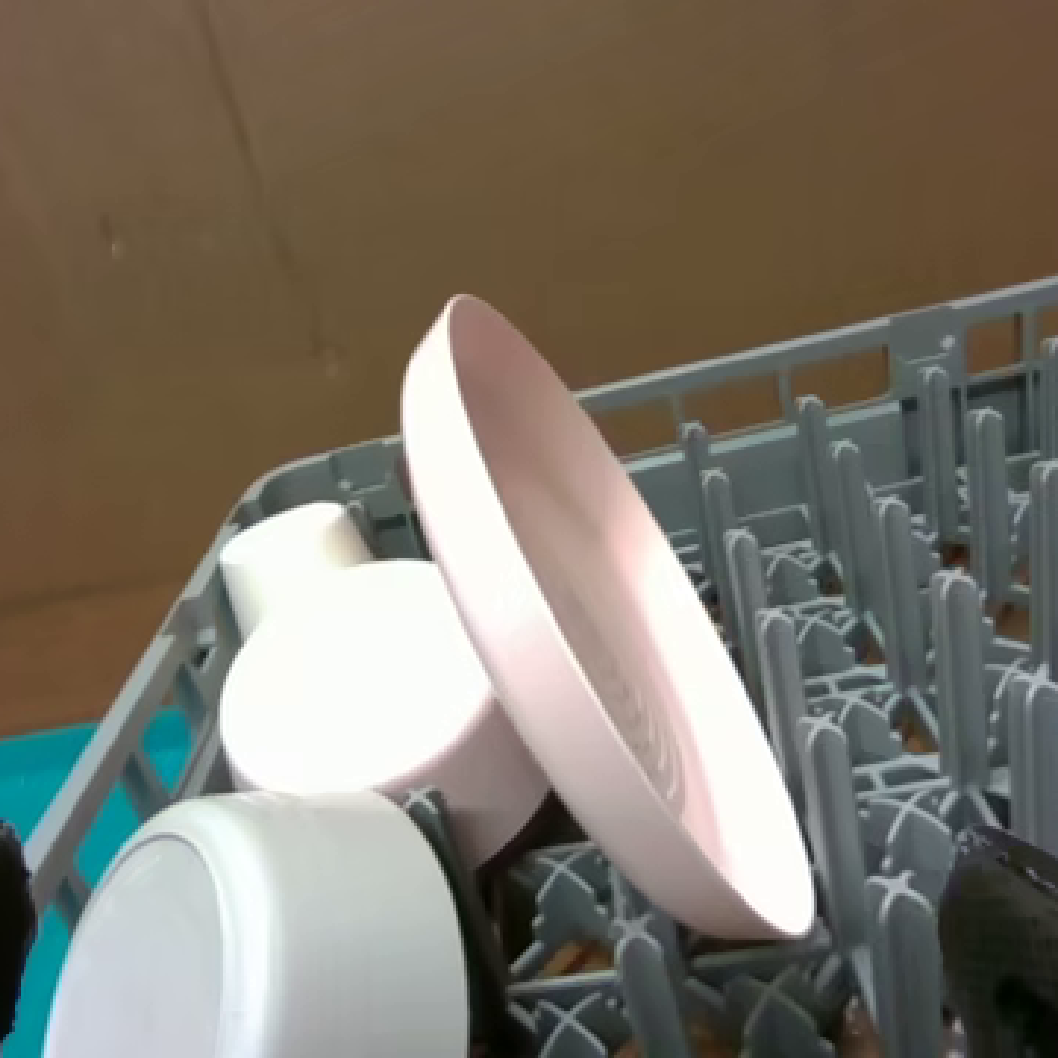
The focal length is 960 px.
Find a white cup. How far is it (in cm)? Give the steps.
Position in the image: (298, 545)
Opposite edges: (230, 592), (348, 519)
Size in pixels = sqrt((348 - 230)^2 + (592 - 519)^2) = 139 px
True size: about 5.6 cm
Distance = focal length * true size / size in pixels = 960 * 5.6 / 139 = 38.7 cm
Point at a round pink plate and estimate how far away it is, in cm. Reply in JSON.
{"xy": [650, 715], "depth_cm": 28.8}
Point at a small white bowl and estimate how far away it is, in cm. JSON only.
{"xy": [265, 938], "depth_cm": 19.4}
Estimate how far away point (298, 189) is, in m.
0.56
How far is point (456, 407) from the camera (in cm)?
19.8
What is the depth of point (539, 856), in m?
0.31
